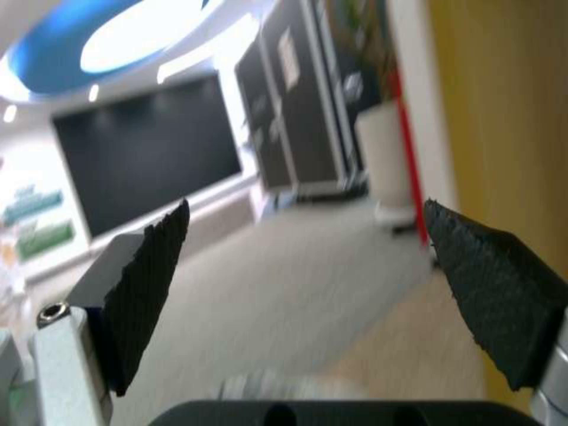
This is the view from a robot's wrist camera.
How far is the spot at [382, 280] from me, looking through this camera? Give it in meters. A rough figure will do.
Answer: I'd say 1.15 meters.
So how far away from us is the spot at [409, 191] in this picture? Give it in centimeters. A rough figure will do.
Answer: 131 centimeters.
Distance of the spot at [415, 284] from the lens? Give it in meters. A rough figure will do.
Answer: It's 1.03 meters away.
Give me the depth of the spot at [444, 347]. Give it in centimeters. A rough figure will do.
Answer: Maybe 74 centimeters.
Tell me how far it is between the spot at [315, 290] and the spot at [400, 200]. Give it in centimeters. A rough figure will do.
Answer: My estimate is 51 centimeters.
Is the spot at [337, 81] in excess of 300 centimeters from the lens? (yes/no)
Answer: no
